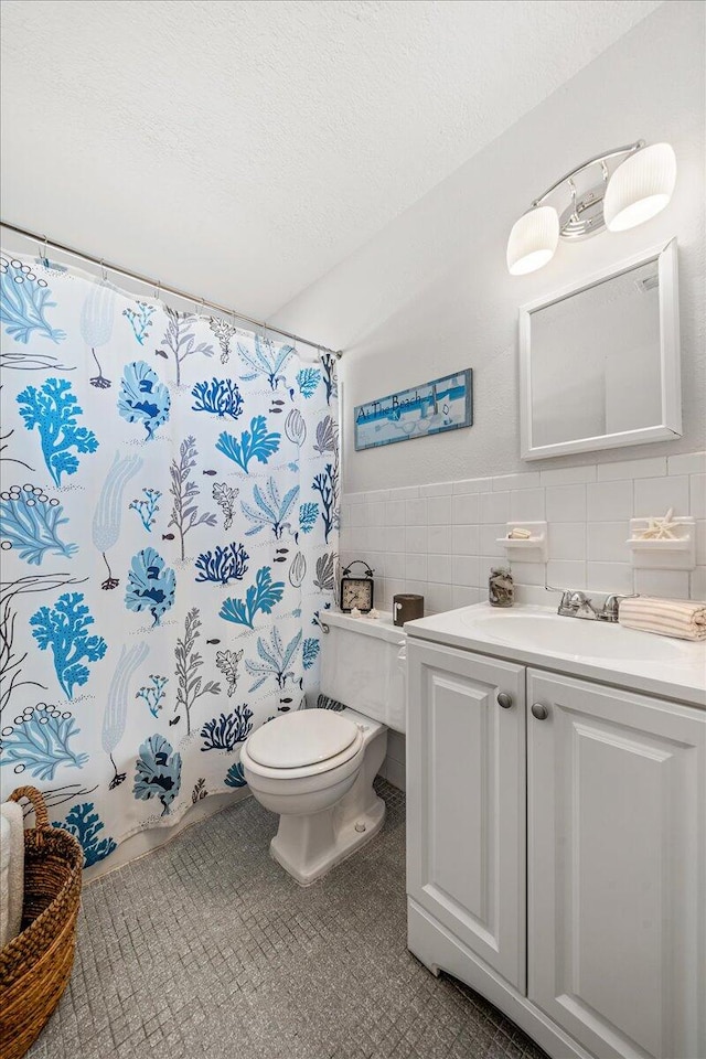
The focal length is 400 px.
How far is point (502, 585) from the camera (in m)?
1.28
